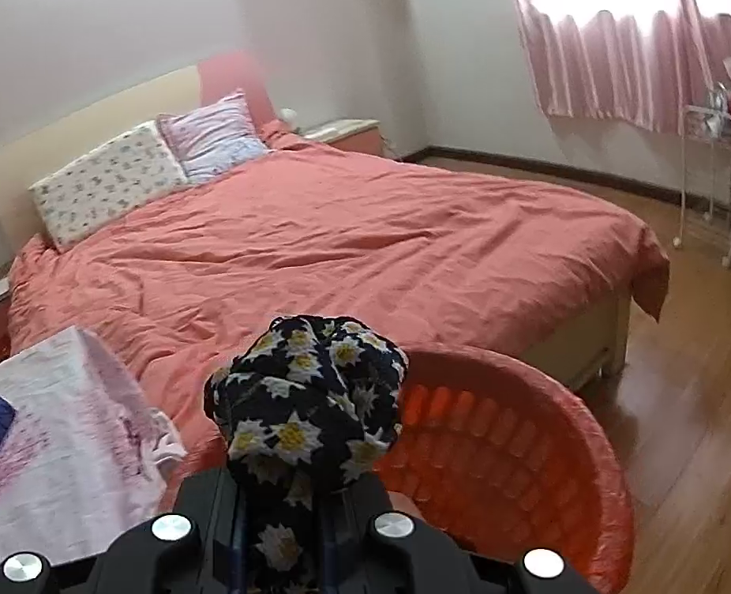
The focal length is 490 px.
Input: Which of the spot at pixel <644, 305> or the spot at pixel <335, 126> is the shorter distance from the camera?
Output: the spot at pixel <644, 305>
Input: The spot at pixel <489, 9> or the spot at pixel <354, 69>, farther from camera?
Output: the spot at pixel <354, 69>
Input: What's the depth to the spot at pixel <40, 153>?
Output: 1.71m
